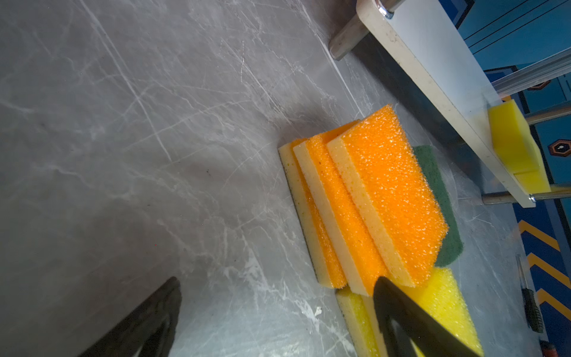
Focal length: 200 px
[request] How far are the gripper fingertips from the yellow sponge seen at (516, 149) (inches)? Answer in JSON.
[reply] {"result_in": 16.1}
[request] tcp to the green-topped sponge seen at (453, 246) along the approach axis, how far
Answer in inches. Answer in JSON.
[reply] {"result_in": 3.4}
[request] If you want to line up with the green-topped sponge seen at (453, 246), is it a left or a right move? Answer in JSON.
[reply] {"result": "right"}
